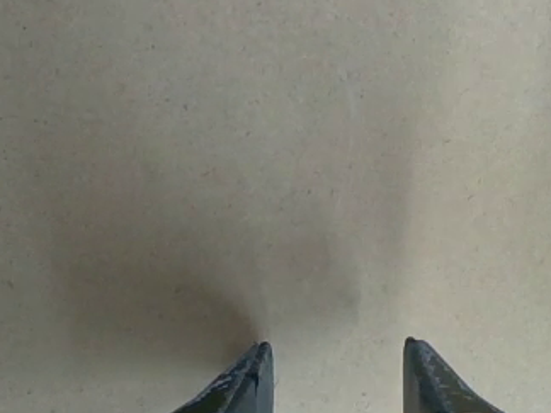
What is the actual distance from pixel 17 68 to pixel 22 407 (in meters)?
0.065

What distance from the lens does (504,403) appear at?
0.202 meters

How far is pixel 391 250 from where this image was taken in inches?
6.39

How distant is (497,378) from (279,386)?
77 millimetres

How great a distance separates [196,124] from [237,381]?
49mm

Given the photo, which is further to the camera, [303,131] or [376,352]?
[376,352]

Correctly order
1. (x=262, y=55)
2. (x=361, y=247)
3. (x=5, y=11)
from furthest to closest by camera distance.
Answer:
1. (x=361, y=247)
2. (x=262, y=55)
3. (x=5, y=11)

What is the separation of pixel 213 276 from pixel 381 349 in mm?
55

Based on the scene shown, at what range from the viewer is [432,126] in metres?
0.156

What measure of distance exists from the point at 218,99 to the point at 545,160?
9.5cm

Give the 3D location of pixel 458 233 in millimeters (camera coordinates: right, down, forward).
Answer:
(48, 7, 170)

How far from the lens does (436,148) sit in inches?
6.25

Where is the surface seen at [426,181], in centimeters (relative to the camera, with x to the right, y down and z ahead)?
(3.7, -0.6, 16.0)

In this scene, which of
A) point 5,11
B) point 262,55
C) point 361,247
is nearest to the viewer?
point 5,11

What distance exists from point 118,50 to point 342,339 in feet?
0.280

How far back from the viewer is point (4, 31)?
0.114 m

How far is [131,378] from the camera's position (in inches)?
5.60

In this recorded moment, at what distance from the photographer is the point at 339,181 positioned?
0.149 meters

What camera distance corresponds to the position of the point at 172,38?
125 millimetres

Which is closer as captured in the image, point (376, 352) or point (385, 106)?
point (385, 106)

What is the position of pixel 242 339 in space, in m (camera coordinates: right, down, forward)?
(-0.007, 0.030, 0.151)

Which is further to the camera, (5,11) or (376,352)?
(376,352)

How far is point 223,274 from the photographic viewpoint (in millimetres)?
144
